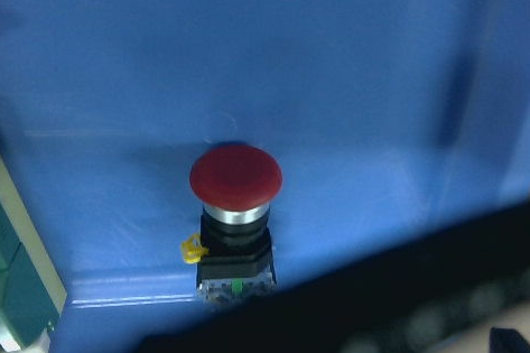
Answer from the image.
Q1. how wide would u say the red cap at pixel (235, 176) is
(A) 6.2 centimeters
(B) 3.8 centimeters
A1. (B) 3.8 centimeters

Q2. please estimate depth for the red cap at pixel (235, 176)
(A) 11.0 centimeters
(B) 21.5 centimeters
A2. (B) 21.5 centimeters

